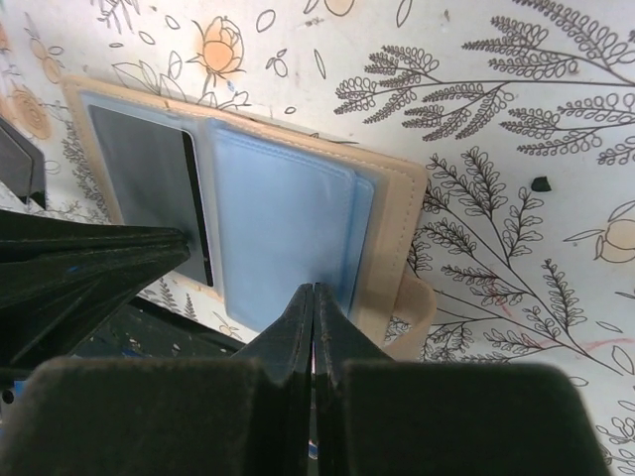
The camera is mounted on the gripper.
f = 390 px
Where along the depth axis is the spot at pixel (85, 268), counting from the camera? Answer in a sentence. The spot at pixel (85, 268) has a depth from the camera of 14.5 cm.
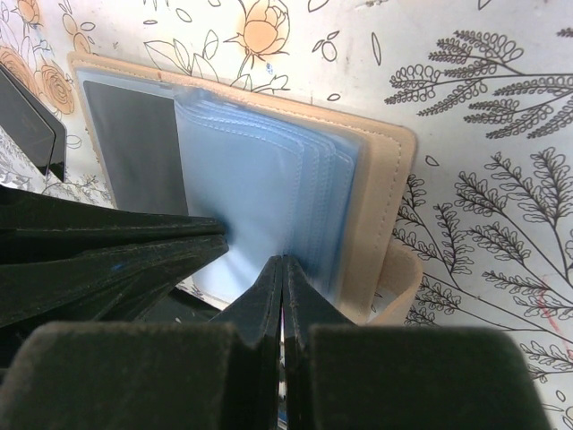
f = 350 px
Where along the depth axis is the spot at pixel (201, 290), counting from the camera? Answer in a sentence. The spot at pixel (201, 290) has a depth from the camera of 20.4 cm.
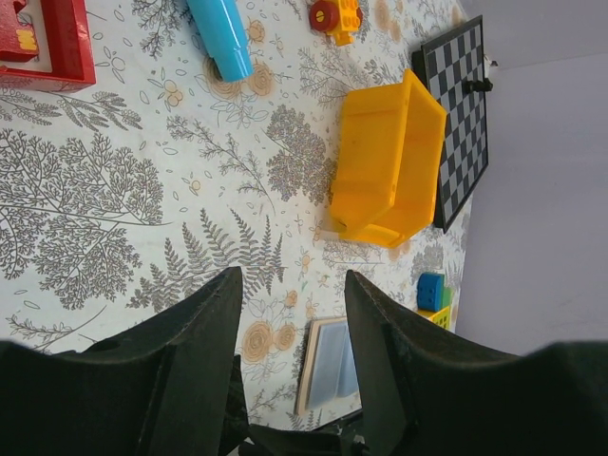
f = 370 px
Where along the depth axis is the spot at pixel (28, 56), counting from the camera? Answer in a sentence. The spot at pixel (28, 56) has a depth from the camera of 18.0 cm.
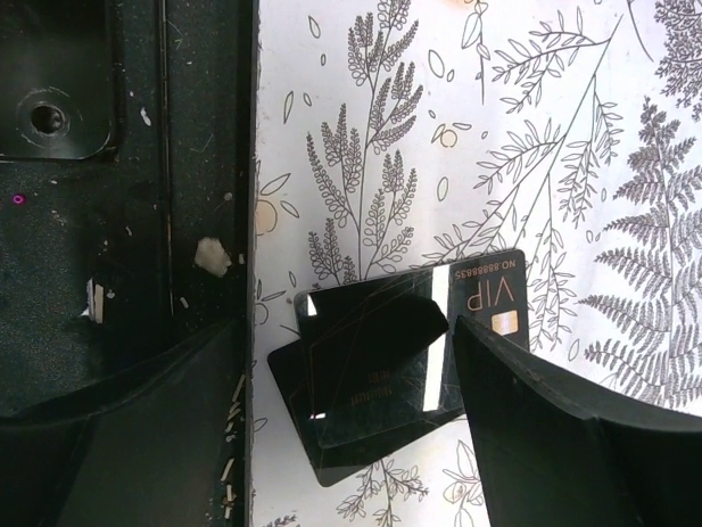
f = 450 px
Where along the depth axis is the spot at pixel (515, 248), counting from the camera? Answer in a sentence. The spot at pixel (515, 248) has a depth from the camera of 16.4 cm.
